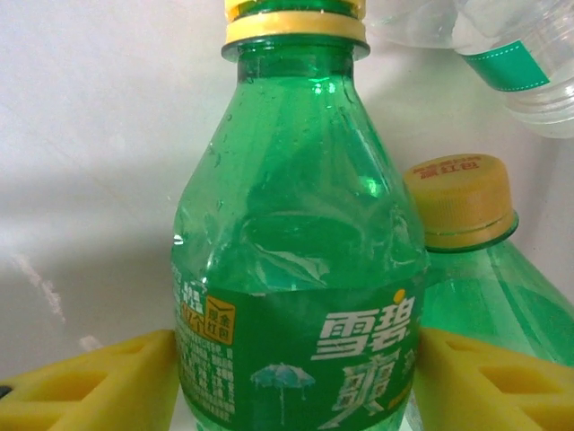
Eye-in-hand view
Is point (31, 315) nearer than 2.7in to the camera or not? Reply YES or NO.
NO
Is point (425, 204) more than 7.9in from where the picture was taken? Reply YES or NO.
NO
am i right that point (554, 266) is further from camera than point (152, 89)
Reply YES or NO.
YES
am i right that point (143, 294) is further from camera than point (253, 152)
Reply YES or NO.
YES
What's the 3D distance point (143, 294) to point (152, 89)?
about 2.3in
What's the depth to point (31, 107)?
about 3.4in
